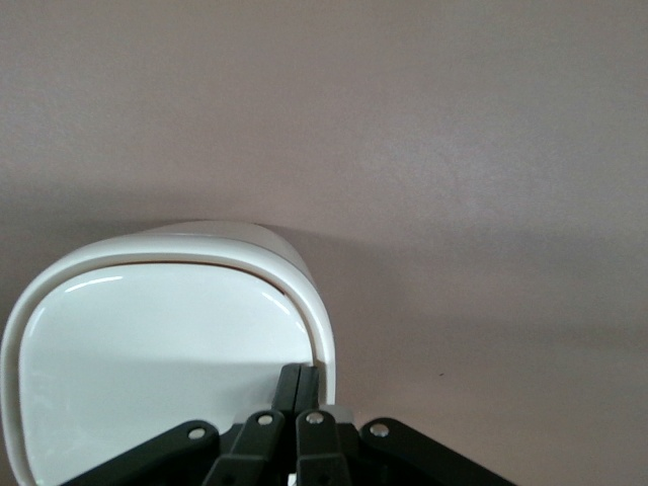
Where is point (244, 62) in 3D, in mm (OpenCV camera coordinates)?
(-57, -122, 261)

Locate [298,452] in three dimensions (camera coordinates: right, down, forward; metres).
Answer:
(-0.007, 0.049, 0.092)

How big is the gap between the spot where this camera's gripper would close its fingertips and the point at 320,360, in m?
0.009

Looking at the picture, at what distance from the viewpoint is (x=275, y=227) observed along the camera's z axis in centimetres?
28.1

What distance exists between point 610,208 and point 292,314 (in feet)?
0.942

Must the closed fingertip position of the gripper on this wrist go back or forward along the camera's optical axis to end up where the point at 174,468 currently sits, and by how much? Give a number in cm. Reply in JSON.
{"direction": "back", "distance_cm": 6.2}

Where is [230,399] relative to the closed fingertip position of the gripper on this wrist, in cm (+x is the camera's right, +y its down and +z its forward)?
(-3.0, 0.9, 0.0)

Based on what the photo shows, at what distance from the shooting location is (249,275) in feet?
0.482

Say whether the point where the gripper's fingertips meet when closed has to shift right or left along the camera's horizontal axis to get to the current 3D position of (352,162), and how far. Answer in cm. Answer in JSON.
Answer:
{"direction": "right", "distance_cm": 2.7}

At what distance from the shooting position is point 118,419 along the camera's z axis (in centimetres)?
15.3

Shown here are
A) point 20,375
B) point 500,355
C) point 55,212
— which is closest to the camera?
point 20,375

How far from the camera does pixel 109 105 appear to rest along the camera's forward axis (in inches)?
10.14

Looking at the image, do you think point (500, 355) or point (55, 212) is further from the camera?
point (500, 355)

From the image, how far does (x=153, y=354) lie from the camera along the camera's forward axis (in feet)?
0.490

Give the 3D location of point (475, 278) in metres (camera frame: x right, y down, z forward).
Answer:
(0.114, 0.028, 0.303)

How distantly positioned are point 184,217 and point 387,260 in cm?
15.0

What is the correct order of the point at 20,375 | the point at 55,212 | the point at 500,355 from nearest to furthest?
the point at 20,375 < the point at 55,212 < the point at 500,355

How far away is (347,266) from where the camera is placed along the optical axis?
292 mm

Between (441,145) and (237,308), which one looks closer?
(237,308)

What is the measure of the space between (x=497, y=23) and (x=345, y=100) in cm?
12.1

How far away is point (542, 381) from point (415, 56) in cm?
27.9

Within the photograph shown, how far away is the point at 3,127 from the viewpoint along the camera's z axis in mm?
254

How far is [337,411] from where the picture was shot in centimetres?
13.2

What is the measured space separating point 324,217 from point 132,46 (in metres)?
0.170

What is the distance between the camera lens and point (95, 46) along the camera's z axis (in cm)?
25.1

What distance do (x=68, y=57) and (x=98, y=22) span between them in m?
0.030

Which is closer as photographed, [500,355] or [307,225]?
[307,225]
